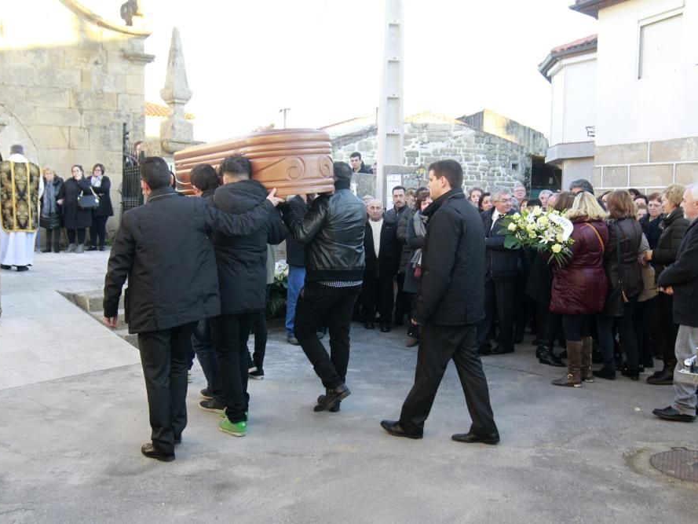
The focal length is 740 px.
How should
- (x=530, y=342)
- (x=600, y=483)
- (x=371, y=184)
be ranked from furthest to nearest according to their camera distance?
(x=371, y=184)
(x=530, y=342)
(x=600, y=483)

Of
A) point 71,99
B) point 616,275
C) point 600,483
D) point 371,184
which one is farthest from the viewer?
point 71,99

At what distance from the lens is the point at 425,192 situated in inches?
345

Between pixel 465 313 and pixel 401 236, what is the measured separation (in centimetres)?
407

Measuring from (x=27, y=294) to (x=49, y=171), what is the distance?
6.07 m

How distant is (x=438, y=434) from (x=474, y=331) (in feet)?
2.66

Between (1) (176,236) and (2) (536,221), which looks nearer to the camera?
(1) (176,236)

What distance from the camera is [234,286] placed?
5.16 metres

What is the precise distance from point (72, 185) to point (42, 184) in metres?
0.76

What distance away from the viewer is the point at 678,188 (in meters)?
6.48

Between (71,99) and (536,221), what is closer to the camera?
(536,221)

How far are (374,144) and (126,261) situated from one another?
17.5 metres

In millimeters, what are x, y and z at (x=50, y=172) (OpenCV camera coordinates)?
(-5569, -1671, 13845)

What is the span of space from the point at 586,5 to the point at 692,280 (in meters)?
10.0

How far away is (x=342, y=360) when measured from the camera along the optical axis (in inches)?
237

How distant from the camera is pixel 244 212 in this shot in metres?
5.11

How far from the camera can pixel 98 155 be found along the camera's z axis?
603 inches

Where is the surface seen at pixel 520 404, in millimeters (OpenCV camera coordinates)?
(1430, 1187, 6152)

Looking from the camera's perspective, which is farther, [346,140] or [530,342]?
[346,140]

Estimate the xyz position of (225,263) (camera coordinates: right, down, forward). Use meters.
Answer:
(-0.86, 0.01, 5.19)

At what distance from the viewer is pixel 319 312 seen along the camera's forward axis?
5.79 m

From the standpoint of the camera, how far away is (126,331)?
7839mm

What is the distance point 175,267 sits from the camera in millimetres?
4708
